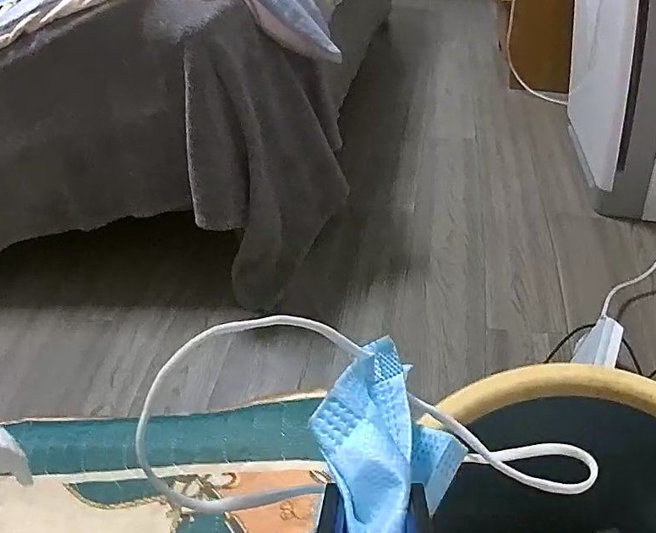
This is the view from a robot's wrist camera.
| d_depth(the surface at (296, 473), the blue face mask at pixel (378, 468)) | 8 in. |
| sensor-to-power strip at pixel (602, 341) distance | 22 in. |
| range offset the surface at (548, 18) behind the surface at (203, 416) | 34 in. |
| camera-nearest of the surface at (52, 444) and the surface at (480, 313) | The surface at (52, 444). |
